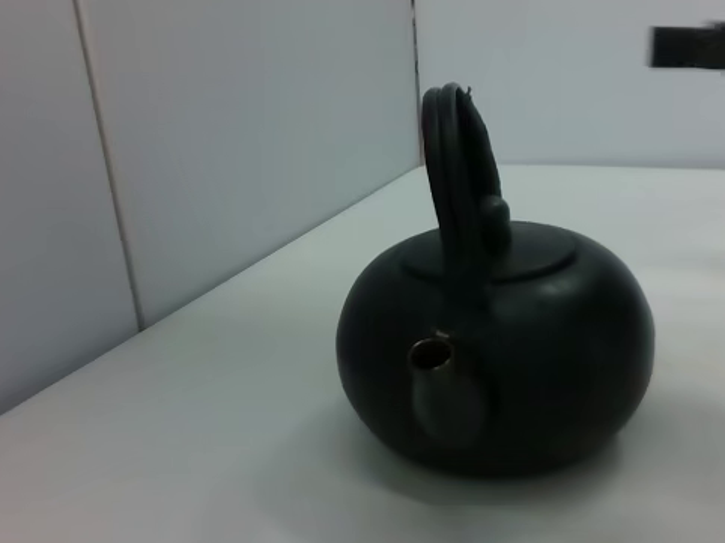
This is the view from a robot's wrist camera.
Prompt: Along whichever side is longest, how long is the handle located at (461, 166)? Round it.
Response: That's around 0.08 meters.

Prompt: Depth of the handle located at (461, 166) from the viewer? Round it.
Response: Roughly 0.34 meters.

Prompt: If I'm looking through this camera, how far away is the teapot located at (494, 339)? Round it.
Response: It's roughly 0.34 meters from the lens.

